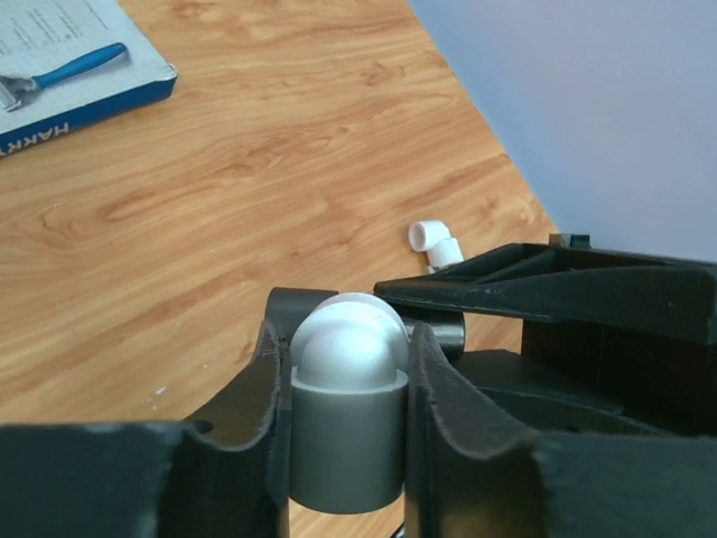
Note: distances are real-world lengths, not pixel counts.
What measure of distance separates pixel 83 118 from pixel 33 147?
45 mm

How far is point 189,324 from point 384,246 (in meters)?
0.229

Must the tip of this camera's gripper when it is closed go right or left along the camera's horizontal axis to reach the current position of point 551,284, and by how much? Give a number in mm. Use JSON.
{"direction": "right", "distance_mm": 70}

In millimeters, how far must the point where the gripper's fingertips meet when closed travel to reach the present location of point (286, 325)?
39

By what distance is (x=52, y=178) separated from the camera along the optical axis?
38.6 cm

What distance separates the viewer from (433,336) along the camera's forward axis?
0.421ft

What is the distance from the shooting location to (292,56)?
57.5cm

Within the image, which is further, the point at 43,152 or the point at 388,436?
the point at 43,152

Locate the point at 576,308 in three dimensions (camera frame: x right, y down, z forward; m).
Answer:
(0.076, 0.014, 0.168)

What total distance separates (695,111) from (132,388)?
2.273 feet

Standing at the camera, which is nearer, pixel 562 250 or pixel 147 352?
pixel 562 250

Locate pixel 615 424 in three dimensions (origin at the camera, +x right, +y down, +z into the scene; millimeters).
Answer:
(89, 54, 165)

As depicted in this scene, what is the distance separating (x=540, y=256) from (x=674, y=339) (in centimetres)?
6.3

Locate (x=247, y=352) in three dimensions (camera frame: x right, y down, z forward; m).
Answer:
(-0.095, 0.071, 0.414)

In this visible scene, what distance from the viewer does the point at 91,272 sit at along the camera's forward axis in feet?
1.233

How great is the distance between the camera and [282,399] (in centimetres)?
8.7

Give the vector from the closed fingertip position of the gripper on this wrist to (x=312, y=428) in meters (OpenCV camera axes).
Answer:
(-0.010, 0.016, -0.044)

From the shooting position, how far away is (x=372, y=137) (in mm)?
593

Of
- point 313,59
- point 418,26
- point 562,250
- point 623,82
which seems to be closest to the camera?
point 562,250

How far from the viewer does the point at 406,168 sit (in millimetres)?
600

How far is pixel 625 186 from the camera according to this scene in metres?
0.682

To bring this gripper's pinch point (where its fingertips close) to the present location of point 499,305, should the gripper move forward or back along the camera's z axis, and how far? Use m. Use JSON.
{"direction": "forward", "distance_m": 0.032}

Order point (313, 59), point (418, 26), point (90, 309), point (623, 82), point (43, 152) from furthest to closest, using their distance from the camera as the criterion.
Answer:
point (418, 26) → point (623, 82) → point (313, 59) → point (43, 152) → point (90, 309)

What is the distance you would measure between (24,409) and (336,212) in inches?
12.66

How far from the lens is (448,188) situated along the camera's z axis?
2.057ft

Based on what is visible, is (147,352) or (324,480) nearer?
(324,480)

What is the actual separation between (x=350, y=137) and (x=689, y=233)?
478mm
